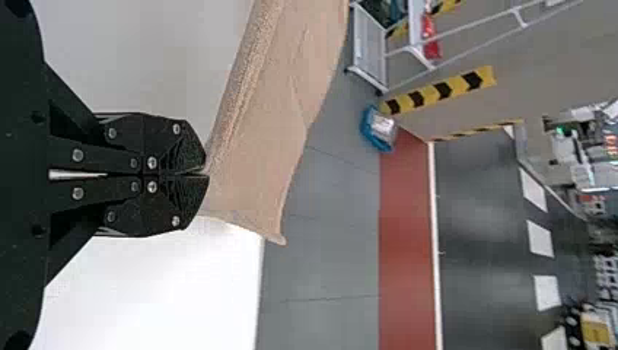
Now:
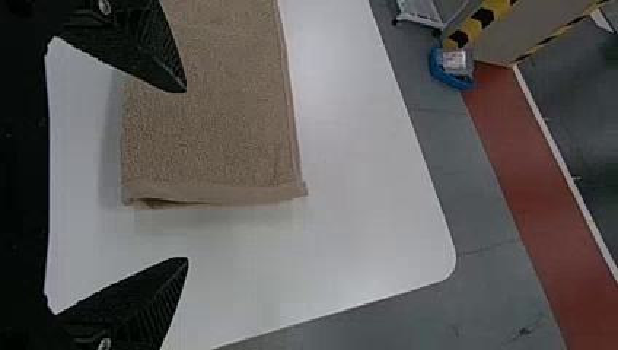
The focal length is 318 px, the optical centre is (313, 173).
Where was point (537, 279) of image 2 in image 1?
[377, 331]
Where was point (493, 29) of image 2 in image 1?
[420, 112]
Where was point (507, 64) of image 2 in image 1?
[426, 141]
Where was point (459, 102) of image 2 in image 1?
[373, 162]
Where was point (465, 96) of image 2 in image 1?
[382, 158]
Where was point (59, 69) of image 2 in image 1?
out of view
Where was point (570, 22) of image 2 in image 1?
[477, 129]
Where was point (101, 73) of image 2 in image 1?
out of view
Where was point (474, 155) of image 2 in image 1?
[367, 212]
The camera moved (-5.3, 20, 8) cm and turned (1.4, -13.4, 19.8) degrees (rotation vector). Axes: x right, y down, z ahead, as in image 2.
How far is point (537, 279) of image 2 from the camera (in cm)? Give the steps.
Match in image 1: (377, 331)
Lens distortion: small
With the camera's turn undone = (377, 331) rotated by (-1.4, 13.4, -19.8) degrees = (519, 309)
Parallax in y = 309 - 279 = 30 px
Pixels from centre = 309 - 173 = 136 px
Depth = (focal length * move down - pixels from centre * move ahead) / parallax = (318 * 20 - 136 * 8) / 30 = (6360 - 1088) / 30 = 5272 / 30 = 175.7 cm
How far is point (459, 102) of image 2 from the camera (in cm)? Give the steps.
Match in image 1: (373, 162)
Lens distortion: small
With the camera's turn undone = (373, 162) rotated by (-1.4, 13.4, -19.8) degrees = (447, 135)
Parallax in y = 135 - 102 = 33 px
Pixels from centre = 135 - 173 = -38 px
Depth = (focal length * move down - pixels from centre * move ahead) / parallax = (318 * 20 - (-38) * 8) / 33 = (6360 - (-304)) / 33 = 6664 / 33 = 201.9 cm
